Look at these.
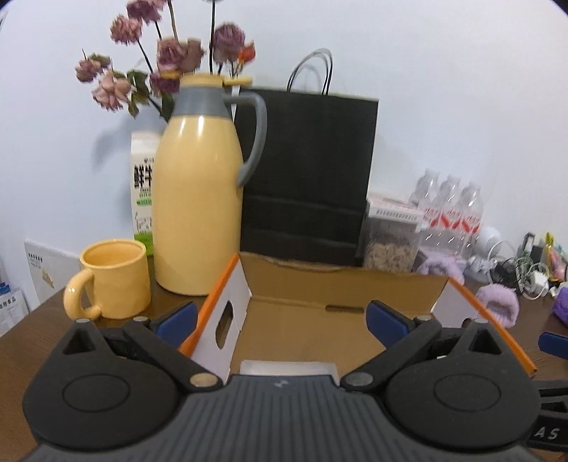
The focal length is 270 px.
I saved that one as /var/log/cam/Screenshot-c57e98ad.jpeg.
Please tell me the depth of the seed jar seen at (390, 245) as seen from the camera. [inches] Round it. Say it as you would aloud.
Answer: Eighteen inches.
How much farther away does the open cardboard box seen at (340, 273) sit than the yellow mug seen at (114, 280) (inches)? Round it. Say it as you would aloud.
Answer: Three inches.
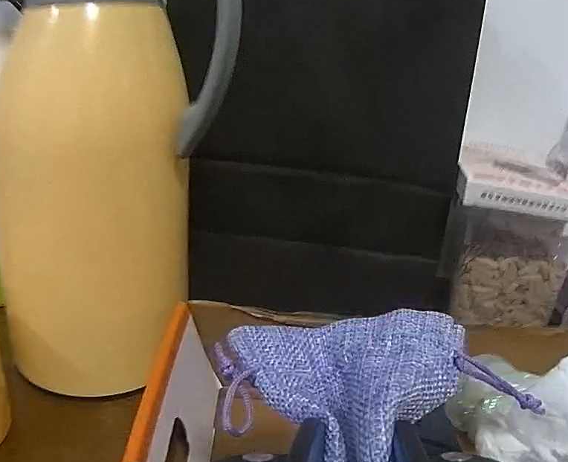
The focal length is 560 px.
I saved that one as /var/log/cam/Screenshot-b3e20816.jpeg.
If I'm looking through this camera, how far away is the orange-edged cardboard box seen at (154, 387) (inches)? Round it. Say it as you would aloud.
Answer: Ten inches.
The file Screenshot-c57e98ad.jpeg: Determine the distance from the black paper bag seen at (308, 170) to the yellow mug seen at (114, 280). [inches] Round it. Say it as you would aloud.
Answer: Fourteen inches.
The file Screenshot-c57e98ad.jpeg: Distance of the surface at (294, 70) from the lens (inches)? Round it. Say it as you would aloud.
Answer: Nineteen inches.
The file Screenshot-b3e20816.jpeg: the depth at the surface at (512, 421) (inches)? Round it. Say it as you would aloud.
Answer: Eight inches.
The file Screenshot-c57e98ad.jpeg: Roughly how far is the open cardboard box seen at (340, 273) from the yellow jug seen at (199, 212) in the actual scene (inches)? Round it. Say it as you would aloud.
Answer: Eight inches.
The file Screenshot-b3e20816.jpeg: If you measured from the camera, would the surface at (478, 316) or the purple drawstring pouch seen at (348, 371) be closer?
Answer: The purple drawstring pouch seen at (348, 371).
